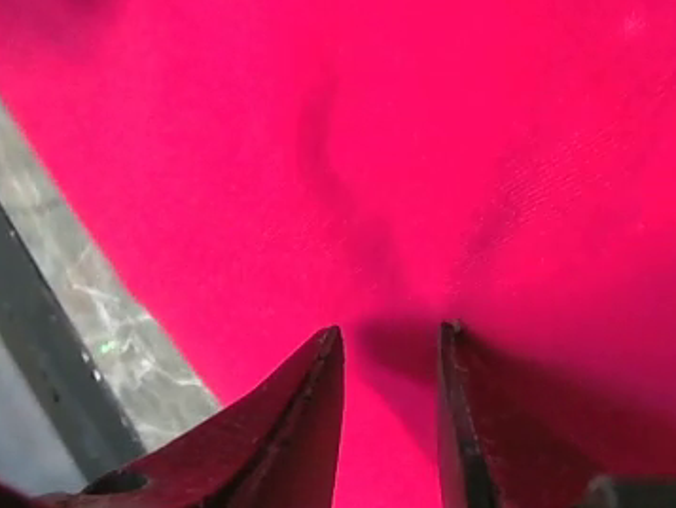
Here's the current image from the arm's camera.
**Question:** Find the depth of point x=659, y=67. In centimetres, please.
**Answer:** approximately 10.1 centimetres

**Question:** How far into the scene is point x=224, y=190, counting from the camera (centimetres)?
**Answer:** approximately 19.2 centimetres

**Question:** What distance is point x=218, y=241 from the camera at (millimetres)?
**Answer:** approximately 204 millimetres

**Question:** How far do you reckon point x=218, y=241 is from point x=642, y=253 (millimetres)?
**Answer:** approximately 121 millimetres

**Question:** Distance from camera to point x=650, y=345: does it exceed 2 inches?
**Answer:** yes

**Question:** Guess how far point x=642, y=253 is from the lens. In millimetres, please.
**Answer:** approximately 113 millimetres

